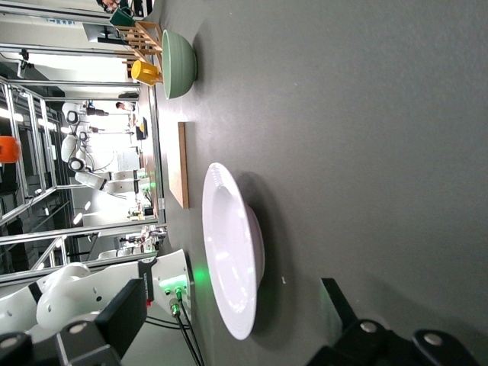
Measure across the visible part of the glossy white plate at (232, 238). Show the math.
Real size ≈ 18.9 cm
Edge pixels: (224, 166), (244, 337)
Size in the image = √((244 - 224)² + (337 - 166)²) = 172 px
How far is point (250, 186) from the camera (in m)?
0.36
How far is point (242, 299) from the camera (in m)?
0.36
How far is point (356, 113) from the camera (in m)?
0.18
